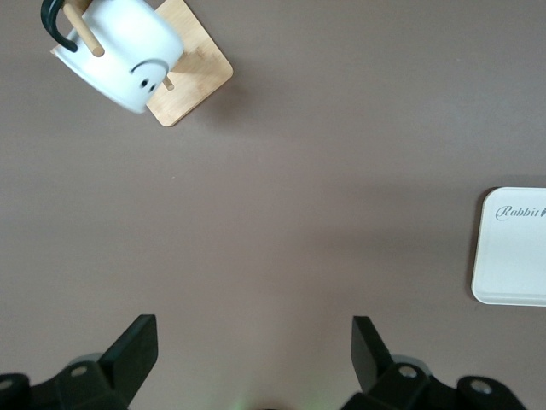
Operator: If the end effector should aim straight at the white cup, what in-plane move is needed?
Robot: left 11.4 centimeters, up 20.1 centimeters
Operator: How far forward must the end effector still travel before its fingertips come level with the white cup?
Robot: 16.1 centimeters
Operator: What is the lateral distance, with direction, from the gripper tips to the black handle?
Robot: left 17.9 centimeters
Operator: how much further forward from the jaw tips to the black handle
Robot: 12.7 centimeters
